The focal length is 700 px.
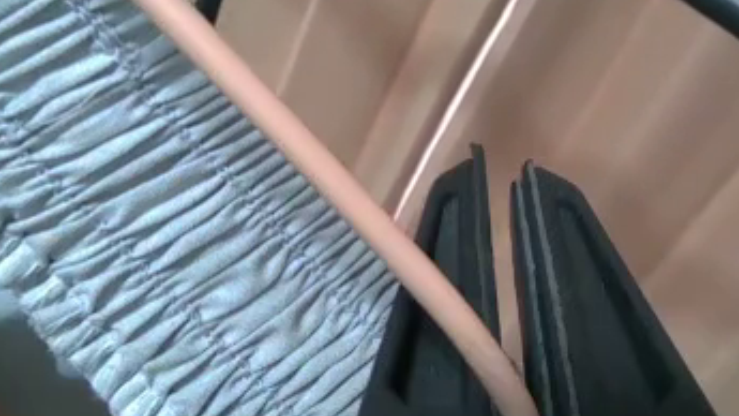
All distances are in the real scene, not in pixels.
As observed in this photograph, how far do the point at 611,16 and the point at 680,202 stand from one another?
0.169m

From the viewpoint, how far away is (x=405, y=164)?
2.449ft

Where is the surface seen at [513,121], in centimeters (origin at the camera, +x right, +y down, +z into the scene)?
(13.4, -8.0, 63.8)

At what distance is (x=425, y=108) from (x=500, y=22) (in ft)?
0.414

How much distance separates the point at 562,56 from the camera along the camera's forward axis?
59.3 cm

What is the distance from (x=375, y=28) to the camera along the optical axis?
2.258ft

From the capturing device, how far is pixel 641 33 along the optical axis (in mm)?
560

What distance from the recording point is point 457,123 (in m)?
0.673

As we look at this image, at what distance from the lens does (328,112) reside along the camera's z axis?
760 millimetres

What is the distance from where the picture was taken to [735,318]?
0.600m

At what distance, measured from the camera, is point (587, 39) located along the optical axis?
578 millimetres

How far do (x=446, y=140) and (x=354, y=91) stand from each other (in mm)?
113

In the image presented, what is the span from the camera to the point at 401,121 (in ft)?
2.399

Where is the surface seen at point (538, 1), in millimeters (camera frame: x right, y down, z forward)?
(143, -174, 577)

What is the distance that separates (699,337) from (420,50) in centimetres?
38.3

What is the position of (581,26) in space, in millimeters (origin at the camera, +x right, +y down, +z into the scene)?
(179, -153, 574)
